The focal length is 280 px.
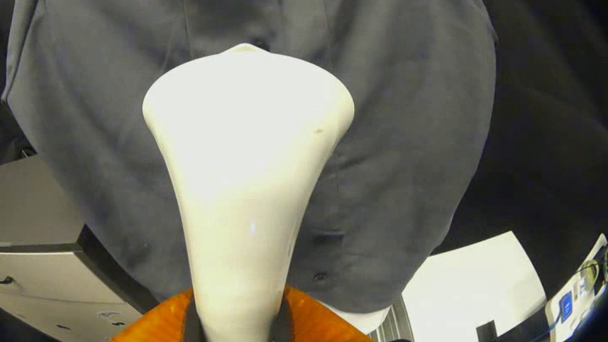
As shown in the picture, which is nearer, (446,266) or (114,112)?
(114,112)

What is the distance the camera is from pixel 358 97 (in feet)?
0.67

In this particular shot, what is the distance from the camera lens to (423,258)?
0.988ft

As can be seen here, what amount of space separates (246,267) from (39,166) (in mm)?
512

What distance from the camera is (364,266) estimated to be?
295 millimetres

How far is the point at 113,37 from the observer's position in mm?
141

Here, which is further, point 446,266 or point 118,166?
point 446,266

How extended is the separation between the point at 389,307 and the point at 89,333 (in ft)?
2.10

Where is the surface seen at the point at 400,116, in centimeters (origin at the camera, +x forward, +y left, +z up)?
(21.8, -8.3, 5.1)

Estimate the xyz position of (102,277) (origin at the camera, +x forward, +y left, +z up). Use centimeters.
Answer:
(23.5, 22.5, -14.5)

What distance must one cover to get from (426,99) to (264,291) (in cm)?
20.6

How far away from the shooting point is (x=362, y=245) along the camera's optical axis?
279mm

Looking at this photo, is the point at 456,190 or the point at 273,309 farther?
the point at 456,190

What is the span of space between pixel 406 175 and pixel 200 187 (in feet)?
0.65

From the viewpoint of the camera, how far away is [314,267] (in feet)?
0.92

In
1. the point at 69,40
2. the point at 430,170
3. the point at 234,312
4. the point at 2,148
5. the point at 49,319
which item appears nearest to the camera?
the point at 234,312

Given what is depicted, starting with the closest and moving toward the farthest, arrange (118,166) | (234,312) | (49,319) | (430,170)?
1. (234,312)
2. (118,166)
3. (430,170)
4. (49,319)

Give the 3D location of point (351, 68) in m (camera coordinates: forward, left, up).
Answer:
(0.192, -0.039, 0.086)

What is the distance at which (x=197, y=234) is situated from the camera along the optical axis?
10.2 cm

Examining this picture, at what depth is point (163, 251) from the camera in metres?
0.24

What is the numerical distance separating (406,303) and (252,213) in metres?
0.67

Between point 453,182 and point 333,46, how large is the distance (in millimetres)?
182

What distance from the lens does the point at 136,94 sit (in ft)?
0.55
